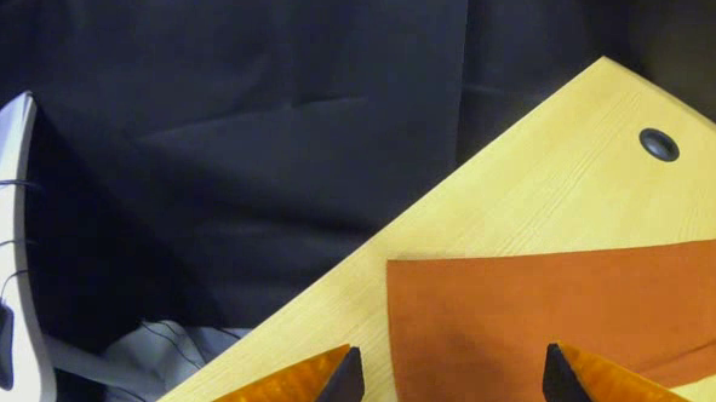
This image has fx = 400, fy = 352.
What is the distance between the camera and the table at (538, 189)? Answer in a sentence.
From the viewpoint of this photo, the table at (538, 189) is 30.0 cm away.
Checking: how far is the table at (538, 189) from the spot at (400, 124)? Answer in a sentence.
A string stretched from the table at (538, 189) to the spot at (400, 124) would measure 36.7 cm.
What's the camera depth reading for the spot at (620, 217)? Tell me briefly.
The depth of the spot at (620, 217) is 27.3 cm.
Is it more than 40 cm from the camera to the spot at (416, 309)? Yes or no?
No.
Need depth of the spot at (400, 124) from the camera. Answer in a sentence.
The picture puts the spot at (400, 124) at a depth of 63.1 cm.
